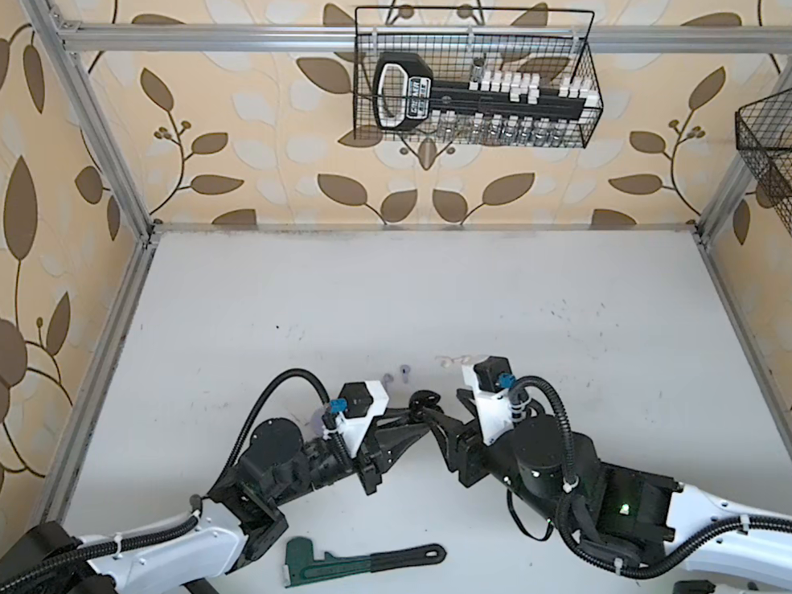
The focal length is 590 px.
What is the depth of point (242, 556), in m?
0.623
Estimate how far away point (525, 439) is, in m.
0.555
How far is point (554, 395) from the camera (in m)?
0.506
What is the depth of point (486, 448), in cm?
63.9
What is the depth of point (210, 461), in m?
0.680
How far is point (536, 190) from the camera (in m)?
1.185
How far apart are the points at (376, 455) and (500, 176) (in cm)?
67.5
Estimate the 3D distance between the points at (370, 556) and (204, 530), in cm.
31.3
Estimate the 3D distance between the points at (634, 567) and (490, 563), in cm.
32.2
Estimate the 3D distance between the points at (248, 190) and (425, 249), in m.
0.380
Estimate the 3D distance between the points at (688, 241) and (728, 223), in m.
0.087
